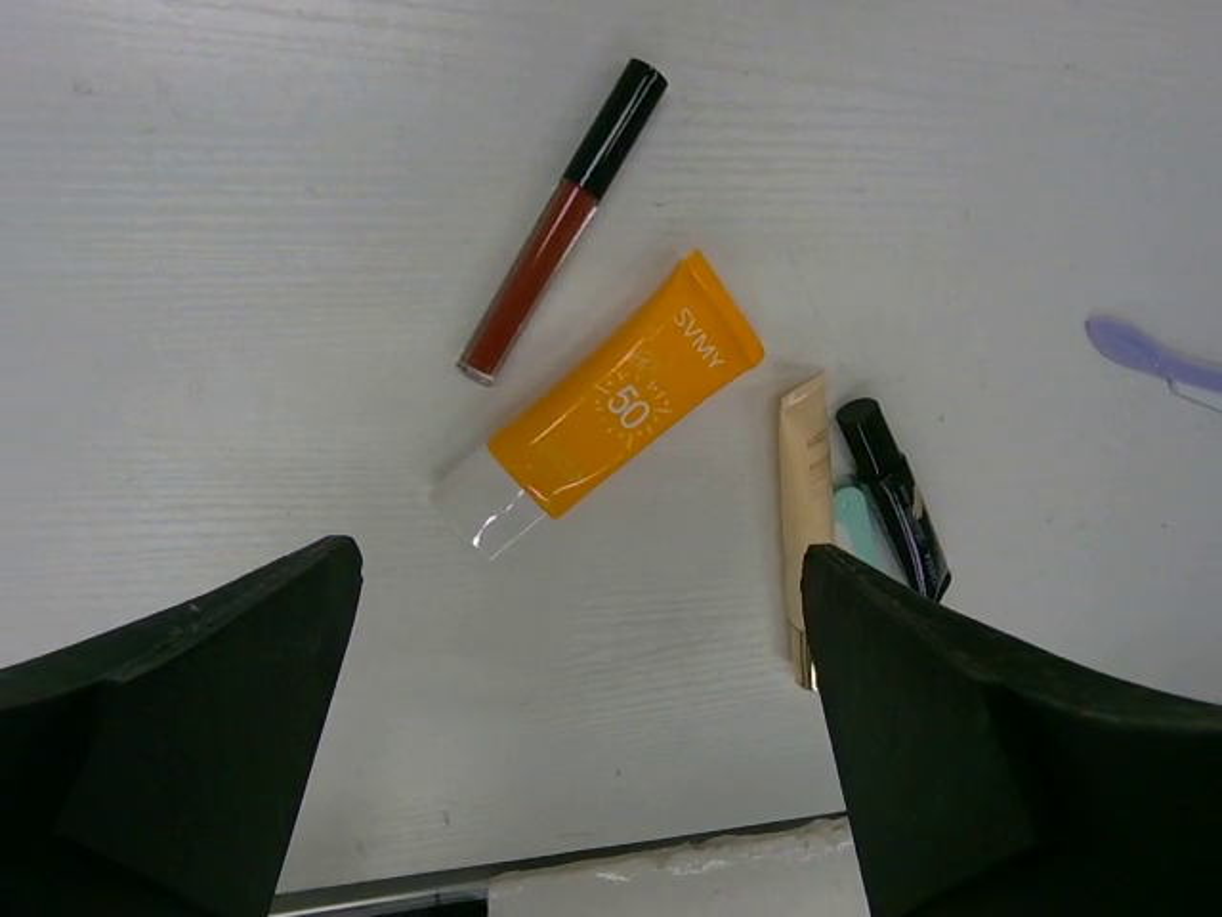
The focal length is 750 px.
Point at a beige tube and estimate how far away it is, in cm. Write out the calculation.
Position in the image: (808, 516)
Endpoints: (781, 532), (833, 530)
Size in pixels = sqrt((833 - 781)^2 + (532 - 530)^2) = 52 px
Actual size: about 1.8 cm
Depth = focal length * actual size / size in pixels = 750 * 1.8 / 52 = 26.0 cm
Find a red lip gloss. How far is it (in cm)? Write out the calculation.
Position in the image: (638, 90)
Endpoints: (472, 379), (651, 67)
Size in pixels = sqrt((651 - 472)^2 + (379 - 67)^2) = 360 px
Actual size: about 10.3 cm
Depth = focal length * actual size / size in pixels = 750 * 10.3 / 360 = 21.5 cm
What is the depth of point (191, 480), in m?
0.232
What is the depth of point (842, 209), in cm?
24.4
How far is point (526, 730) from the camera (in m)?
0.294
